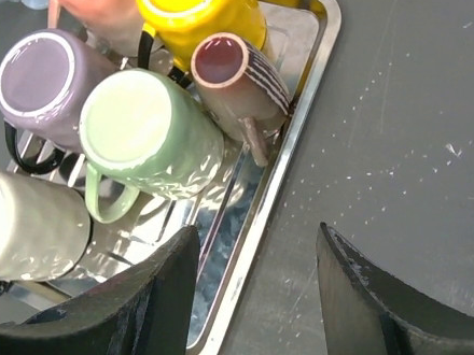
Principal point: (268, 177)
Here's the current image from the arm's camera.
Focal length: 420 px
- Report the vector from the camera to the handle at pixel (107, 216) as three numbers in centimetres, with axes x right, y down, z forward.
= (-13.5, 3.3, 35.2)
- With x right, y down, z forward as the camera axes, give the position of the mug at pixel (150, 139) relative to the gripper's fingertips in centimetres.
= (-7.6, -4.6, 13.5)
